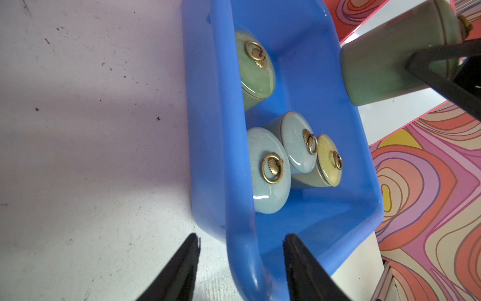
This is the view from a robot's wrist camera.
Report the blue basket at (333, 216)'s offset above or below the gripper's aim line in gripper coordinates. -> down by 9.7 centimetres
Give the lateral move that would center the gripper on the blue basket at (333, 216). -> right by 12.8 centimetres
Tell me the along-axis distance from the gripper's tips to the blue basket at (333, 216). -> 10.6 centimetres
